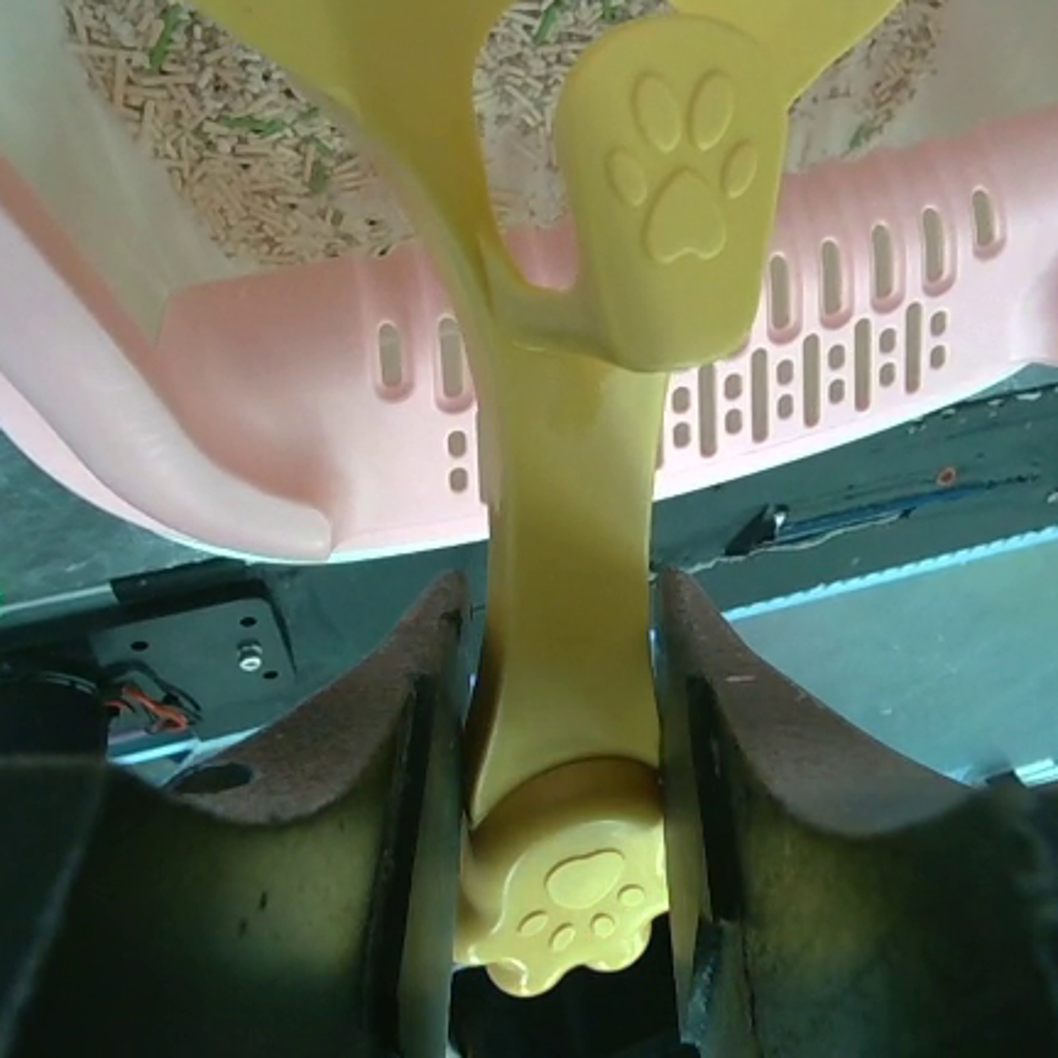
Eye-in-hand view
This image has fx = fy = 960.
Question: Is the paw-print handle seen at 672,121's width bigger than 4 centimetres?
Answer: no

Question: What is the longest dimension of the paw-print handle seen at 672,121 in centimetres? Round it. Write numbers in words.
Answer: three centimetres

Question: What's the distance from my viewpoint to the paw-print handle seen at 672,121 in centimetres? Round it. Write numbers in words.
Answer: eight centimetres

